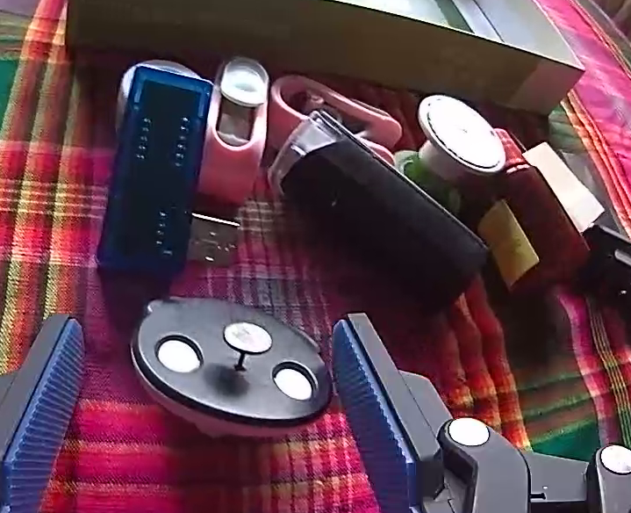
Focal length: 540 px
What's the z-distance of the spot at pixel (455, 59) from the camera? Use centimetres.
21.6 centimetres from the camera.
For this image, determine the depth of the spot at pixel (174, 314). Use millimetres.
I'd say 120 millimetres.
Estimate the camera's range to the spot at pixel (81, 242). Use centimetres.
I'd say 13.4 centimetres.
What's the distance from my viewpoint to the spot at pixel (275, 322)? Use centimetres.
13.1 centimetres, roughly.
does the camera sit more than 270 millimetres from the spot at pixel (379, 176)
No
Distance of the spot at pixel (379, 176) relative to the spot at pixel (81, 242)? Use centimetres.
Looks like 8.4 centimetres.
